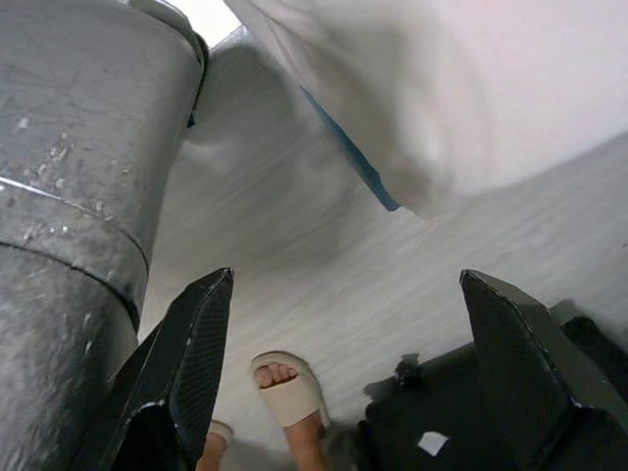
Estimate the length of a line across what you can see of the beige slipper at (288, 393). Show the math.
Actual span ≈ 9.8 cm
Edges: (267, 406), (315, 378)
Span in the image = sqrt((315 - 267)^2 + (406 - 378)^2) = 56 px
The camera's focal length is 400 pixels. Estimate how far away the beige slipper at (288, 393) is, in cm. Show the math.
Depth = focal length * actual span / span in the image = 400 * 9.8 / 56 = 70.0 cm
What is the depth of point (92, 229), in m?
0.093
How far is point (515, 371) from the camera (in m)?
0.082
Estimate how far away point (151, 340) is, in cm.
7.6
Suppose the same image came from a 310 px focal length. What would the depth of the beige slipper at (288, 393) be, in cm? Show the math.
Depth = focal length * actual span / span in the image = 310 * 9.8 / 56 = 54.2 cm
